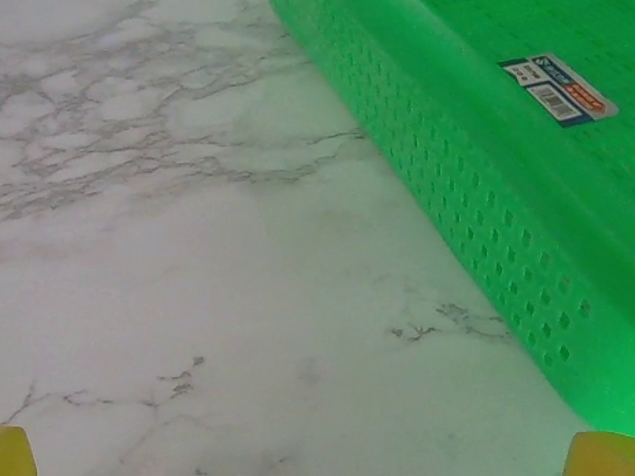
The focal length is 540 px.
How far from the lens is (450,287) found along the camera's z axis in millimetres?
194

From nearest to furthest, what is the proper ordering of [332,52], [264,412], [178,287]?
[264,412] < [178,287] < [332,52]

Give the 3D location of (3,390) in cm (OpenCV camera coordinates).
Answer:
(-10.1, 4.9, 16.7)

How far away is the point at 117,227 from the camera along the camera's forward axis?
0.698ft

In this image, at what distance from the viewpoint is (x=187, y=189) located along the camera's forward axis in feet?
0.74

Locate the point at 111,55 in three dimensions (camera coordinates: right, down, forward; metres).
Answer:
(-0.114, -0.101, 0.294)

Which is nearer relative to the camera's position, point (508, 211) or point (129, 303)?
point (508, 211)

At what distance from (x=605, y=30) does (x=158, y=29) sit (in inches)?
9.77

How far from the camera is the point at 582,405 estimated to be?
151mm

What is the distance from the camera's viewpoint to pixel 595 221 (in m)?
0.09

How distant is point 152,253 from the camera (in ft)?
0.67

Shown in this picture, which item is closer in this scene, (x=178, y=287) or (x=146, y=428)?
(x=146, y=428)

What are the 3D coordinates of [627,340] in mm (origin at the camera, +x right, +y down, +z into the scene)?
(64, 21, 113)

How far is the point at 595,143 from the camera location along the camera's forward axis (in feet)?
0.78

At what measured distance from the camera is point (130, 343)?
0.18m

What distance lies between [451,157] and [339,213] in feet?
0.22

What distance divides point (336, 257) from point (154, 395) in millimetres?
81

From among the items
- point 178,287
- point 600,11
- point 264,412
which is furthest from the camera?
point 600,11

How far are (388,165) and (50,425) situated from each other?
0.16 metres

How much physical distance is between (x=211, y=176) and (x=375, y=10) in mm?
121

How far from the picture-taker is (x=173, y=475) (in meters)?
0.15

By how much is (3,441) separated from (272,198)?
0.498ft
